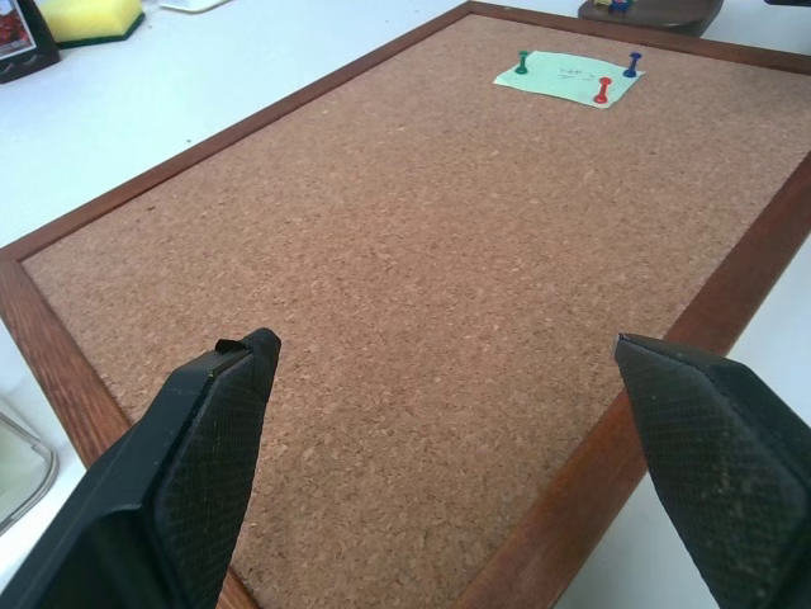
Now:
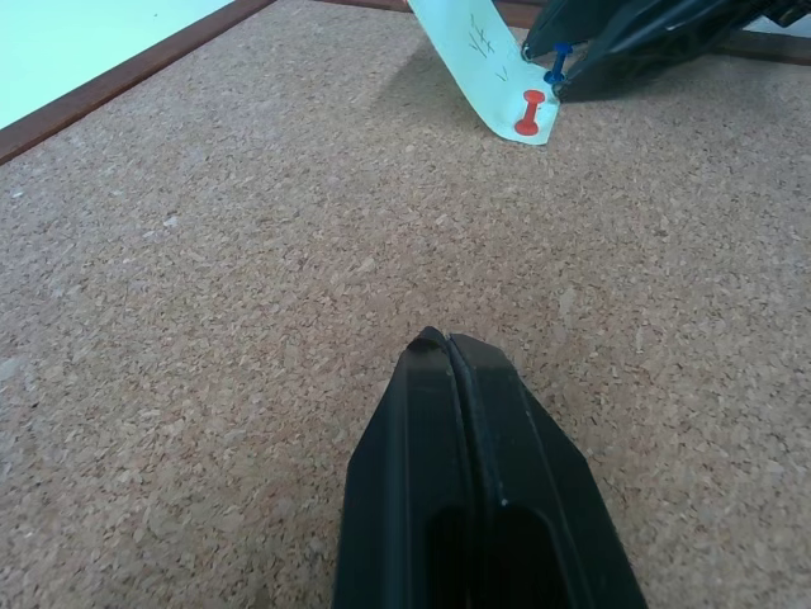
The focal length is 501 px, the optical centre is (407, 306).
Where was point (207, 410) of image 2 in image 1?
[416, 195]
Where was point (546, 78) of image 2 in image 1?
[624, 73]
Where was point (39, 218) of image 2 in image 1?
[337, 123]
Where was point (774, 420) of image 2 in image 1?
[666, 223]
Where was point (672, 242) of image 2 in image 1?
[656, 157]
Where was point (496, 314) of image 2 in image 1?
[552, 176]
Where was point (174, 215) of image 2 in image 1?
[402, 126]
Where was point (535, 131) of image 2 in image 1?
[605, 101]
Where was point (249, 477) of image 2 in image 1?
[431, 216]
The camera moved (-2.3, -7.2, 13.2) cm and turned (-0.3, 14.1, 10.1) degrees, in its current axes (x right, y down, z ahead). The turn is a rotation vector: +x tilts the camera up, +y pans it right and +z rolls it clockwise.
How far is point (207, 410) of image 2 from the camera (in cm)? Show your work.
Same point in image 1: (416, 195)
Lens distortion: small
With the camera's turn undone = (416, 195) rotated by (0.3, -14.1, -10.1) degrees = (270, 200)
Disparity in y = 200 - 410 = -210 px
Pixels from centre = 200 - 306 = -106 px
Depth = (focal length * move down - pixels from centre * move ahead) / disparity = (501 * (-7.2) - (-106) * 13.2) / (-210) = (-3607.2 - (-1399.2)) / (-210) = -2208 / (-210) = 10.5 cm
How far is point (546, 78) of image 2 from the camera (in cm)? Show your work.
Same point in image 1: (624, 73)
Lens distortion: small
With the camera's turn undone = (624, 73) rotated by (0.3, -14.1, -10.1) degrees = (450, 62)
Disparity in x = 450 - 546 = -96 px
Pixels from centre = 450 - 407 = 43 px
Depth = (focal length * move right - pixels from centre * move ahead) / disparity = (501 * (-2.3) - 43 * 13.2) / (-96) = (-1152.3 - 567.6) / (-96) = -1719.9 / (-96) = 17.9 cm
